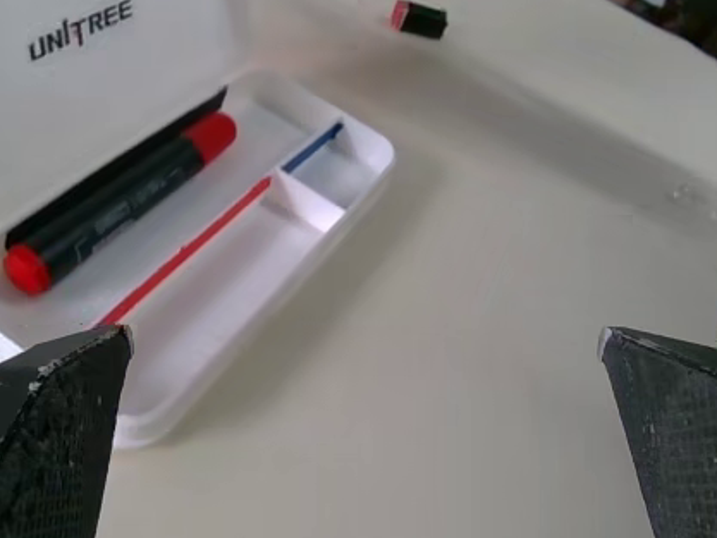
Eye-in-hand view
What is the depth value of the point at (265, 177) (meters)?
0.292

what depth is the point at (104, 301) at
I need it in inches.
9.4

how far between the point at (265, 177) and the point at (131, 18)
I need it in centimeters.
8.2

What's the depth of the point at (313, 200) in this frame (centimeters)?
29.5

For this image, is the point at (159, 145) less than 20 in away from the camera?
yes

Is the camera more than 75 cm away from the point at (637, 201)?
no

